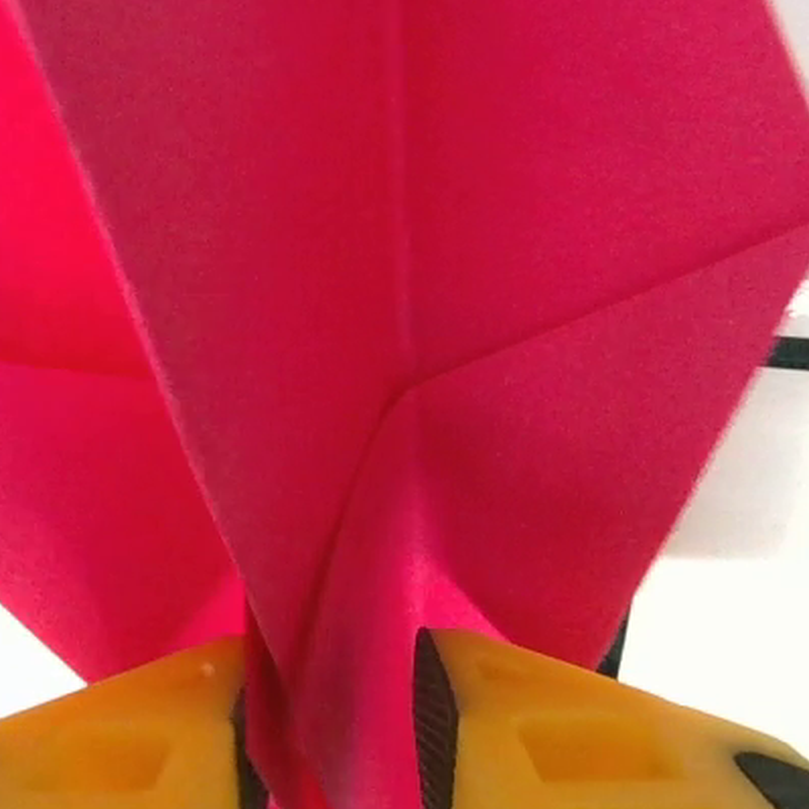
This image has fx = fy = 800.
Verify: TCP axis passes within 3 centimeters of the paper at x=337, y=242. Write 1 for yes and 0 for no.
0
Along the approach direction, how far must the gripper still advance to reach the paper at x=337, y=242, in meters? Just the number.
0.007
